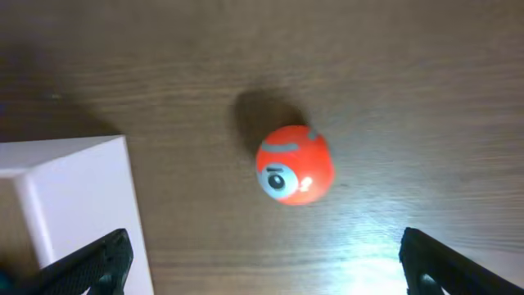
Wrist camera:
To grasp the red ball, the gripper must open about 5.5 cm.
